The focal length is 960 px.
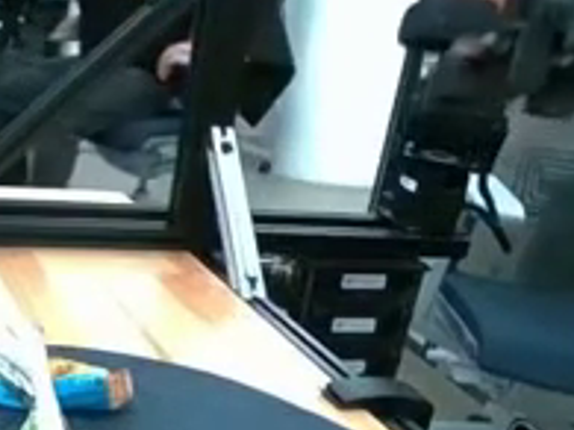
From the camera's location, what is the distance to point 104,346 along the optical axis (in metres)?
0.59

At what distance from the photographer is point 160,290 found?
716mm

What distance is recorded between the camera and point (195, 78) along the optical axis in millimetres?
798

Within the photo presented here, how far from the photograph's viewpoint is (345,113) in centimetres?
375.1

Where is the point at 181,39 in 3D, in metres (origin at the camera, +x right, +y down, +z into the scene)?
(-0.091, -0.143, 0.811)

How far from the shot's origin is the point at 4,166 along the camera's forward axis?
0.74 m

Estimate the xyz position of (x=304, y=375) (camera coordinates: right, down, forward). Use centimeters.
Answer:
(1.0, 10.2, 61.3)

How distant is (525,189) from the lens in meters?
2.26

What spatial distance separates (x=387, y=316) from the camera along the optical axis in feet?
3.16

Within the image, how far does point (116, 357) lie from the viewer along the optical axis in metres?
0.57

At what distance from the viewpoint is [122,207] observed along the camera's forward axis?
842 millimetres

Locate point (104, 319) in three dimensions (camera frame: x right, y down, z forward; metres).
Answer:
(-0.124, 0.070, 0.635)

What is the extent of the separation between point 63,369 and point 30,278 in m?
0.20
